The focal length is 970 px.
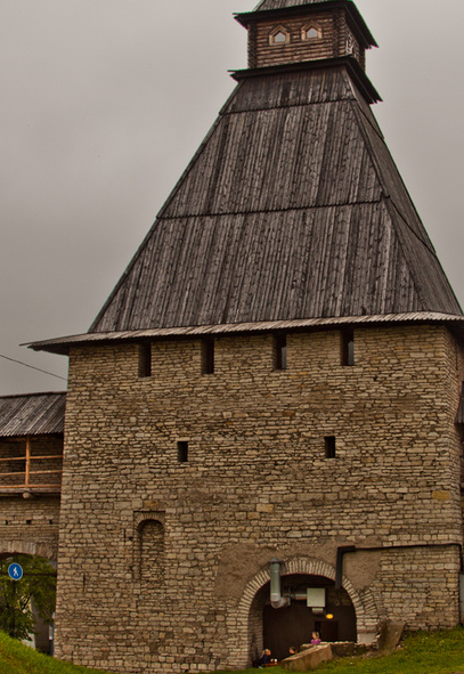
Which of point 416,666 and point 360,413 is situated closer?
point 416,666

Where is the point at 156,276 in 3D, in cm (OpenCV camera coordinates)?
(-187, -150, 2403)

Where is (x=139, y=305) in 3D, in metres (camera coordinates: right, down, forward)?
(-2.25, -0.78, 23.57)

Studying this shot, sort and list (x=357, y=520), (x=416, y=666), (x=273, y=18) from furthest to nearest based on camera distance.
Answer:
(x=273, y=18) → (x=357, y=520) → (x=416, y=666)

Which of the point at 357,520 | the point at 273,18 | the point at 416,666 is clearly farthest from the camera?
the point at 273,18

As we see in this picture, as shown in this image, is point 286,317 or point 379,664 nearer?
point 379,664

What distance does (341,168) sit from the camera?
951 inches

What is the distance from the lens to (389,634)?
19514 millimetres

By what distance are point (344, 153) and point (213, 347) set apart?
616 centimetres

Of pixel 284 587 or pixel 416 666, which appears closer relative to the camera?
pixel 416 666

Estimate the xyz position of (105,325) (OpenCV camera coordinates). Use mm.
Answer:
(-3056, -276, 23429)

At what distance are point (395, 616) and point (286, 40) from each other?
15723 mm

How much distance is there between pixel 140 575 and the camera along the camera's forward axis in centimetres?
2178

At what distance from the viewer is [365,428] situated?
20.9m

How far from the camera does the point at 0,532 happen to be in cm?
2387

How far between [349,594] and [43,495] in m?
7.86

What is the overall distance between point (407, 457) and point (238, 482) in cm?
373

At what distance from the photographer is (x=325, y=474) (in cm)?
2092

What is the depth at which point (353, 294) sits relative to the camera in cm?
2191

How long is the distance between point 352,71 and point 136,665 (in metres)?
16.3

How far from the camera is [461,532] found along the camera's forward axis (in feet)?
68.3

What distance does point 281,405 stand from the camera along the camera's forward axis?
21460 mm

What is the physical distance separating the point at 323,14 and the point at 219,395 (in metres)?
11.7
